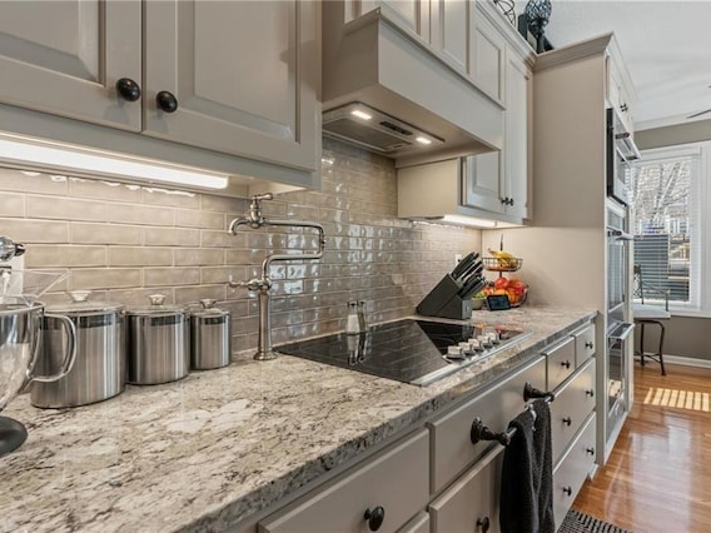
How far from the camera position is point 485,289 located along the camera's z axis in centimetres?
243

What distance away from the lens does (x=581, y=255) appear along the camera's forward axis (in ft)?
7.54

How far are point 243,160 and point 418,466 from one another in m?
0.76

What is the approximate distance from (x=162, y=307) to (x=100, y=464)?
0.45m

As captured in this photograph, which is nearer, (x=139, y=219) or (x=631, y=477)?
(x=139, y=219)

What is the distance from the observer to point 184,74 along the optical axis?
80cm

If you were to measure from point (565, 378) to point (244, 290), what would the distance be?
1350 mm

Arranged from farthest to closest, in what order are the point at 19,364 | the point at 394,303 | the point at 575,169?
the point at 575,169
the point at 394,303
the point at 19,364

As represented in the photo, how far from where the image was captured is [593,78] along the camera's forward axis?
2260mm

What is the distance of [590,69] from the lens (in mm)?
2272

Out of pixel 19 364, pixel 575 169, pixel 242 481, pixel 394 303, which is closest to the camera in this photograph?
pixel 242 481

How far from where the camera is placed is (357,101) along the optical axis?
1154 millimetres

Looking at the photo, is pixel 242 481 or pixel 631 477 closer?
pixel 242 481

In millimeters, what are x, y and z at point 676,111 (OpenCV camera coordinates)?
(3381, -1626, 4211)

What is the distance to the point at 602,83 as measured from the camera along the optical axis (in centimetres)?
223

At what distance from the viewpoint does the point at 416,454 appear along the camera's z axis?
2.69ft

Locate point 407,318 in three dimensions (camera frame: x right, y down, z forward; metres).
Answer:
(0.26, 0.26, 2.02)

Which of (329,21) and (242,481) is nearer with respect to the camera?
(242,481)

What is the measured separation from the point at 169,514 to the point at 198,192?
2.95ft

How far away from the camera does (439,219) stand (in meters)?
2.07

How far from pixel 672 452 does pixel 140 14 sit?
132 inches

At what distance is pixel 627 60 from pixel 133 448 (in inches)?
160

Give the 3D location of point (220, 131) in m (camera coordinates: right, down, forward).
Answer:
(-0.28, -0.28, 0.86)
